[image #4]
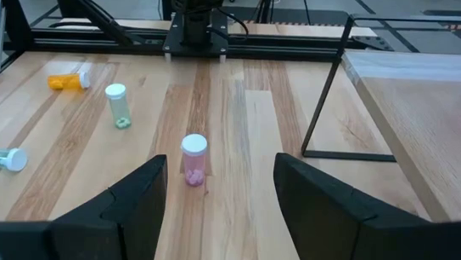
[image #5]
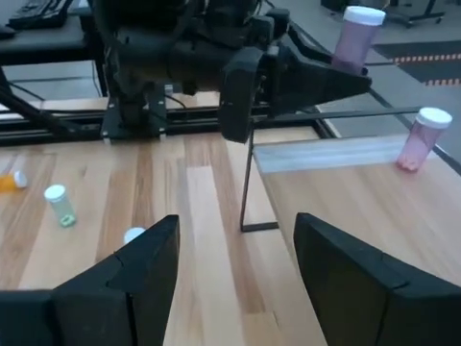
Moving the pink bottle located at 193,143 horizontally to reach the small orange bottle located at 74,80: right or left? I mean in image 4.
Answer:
Left
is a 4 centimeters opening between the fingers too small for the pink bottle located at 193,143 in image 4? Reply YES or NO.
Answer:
NO
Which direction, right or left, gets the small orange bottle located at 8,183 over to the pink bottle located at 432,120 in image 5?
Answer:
Right
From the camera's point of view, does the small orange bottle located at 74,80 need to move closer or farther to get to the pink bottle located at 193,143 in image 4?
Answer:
Closer
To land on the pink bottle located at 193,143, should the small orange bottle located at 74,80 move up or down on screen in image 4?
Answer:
Down
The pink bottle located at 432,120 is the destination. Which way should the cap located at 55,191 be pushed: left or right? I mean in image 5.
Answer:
Right
